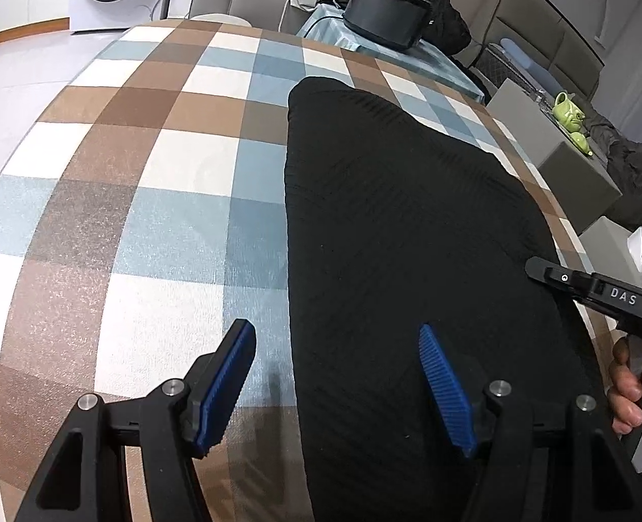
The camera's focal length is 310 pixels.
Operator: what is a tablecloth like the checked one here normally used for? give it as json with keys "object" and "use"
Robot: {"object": "tablecloth", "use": "covering and protecting a table"}
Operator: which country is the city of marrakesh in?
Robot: morocco
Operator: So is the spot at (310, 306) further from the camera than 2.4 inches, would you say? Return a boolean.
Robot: true
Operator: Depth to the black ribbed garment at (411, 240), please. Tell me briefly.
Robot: Estimated at 7.0 inches.
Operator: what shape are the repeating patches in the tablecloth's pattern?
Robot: they're squares and rectangles.
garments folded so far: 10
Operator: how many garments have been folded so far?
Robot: 10 garments have been folded so far.
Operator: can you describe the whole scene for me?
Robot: a black piece of fabric lies flat on a table covered with a brown, blue and white checked cloth. dark gripper fingers with blue pads reach in from the bottom, and a hand is partly visible at the right edge. behind the table there's some grey furniture and a bright green piece of crockery.
